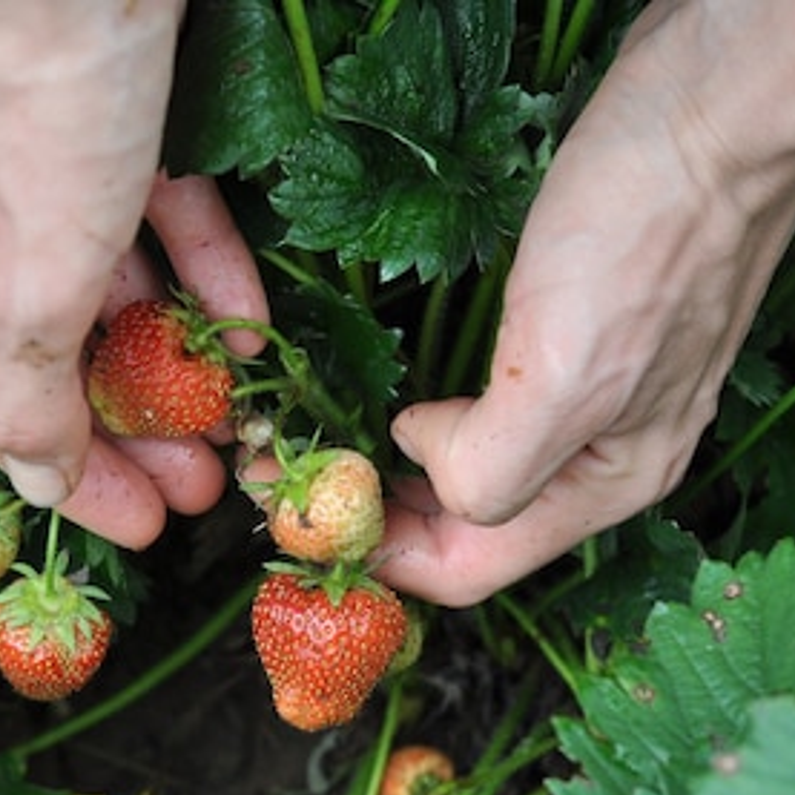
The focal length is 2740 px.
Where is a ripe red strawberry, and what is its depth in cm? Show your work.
Position in the image: (325, 644)
Edges: (308, 730), (340, 569)
Size in the image = √((340 - 308)² + (730 - 569)²) = 164 px
Real size ≈ 3.3 cm
Distance = focal length · real size / size in the image = 2740 · 3.3 / 164 = 55.1 cm
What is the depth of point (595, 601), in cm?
61.2
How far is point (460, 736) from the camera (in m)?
0.682
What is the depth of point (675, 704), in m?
0.509
